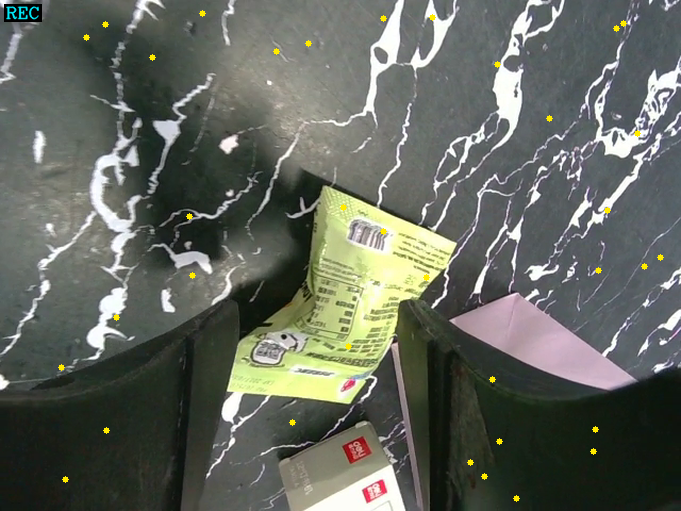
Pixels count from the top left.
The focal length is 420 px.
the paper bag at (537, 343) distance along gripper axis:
1.3 cm
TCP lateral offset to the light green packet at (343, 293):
0.9 cm to the right
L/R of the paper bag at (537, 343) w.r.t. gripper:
right
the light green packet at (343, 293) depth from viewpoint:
17.1 cm
